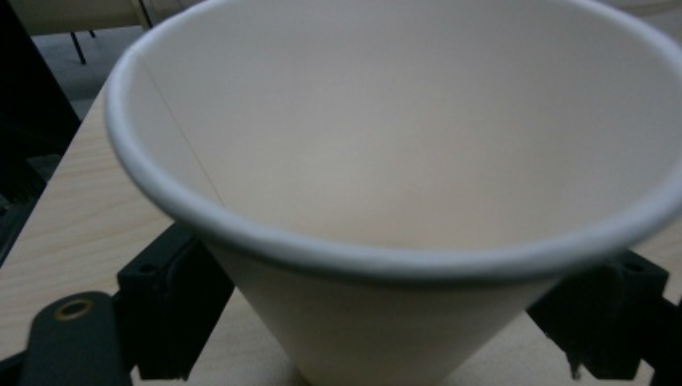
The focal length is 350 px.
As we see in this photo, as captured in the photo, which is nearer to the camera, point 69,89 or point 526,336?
point 526,336

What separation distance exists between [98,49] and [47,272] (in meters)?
2.46

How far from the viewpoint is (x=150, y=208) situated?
183 mm

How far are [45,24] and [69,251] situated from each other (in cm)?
165.4

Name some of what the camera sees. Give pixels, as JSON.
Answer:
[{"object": "cup", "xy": [402, 161]}]

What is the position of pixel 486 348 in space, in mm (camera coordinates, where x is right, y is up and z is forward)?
(53, -56, 125)

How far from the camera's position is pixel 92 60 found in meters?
1.95

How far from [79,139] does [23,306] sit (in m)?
0.13

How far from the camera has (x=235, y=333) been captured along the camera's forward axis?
5.19 inches

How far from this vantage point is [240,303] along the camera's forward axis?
0.462ft

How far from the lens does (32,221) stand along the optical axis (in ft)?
0.59

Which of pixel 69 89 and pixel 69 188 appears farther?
pixel 69 89

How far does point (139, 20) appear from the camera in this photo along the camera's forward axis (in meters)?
1.34

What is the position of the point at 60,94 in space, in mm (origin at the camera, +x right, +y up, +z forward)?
(-745, 262, 921)

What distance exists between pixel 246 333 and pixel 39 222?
13.3cm

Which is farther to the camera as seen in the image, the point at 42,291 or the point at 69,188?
the point at 69,188

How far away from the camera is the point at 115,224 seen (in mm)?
175

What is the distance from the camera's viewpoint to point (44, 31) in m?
1.33
